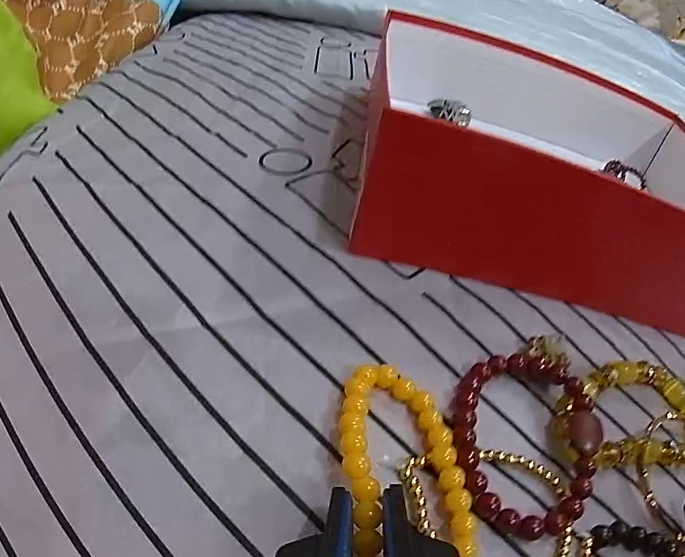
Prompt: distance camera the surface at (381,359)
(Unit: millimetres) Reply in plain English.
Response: I'd estimate 166 millimeters.

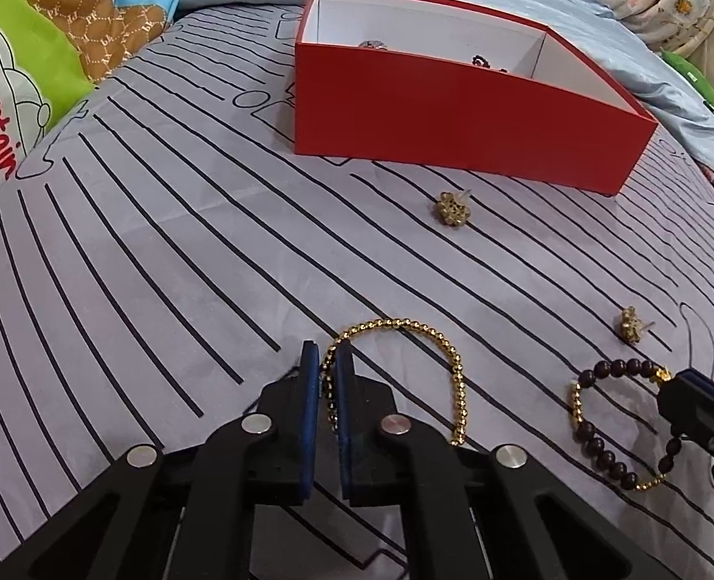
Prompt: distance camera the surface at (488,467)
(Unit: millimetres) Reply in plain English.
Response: I'd estimate 70 millimeters.

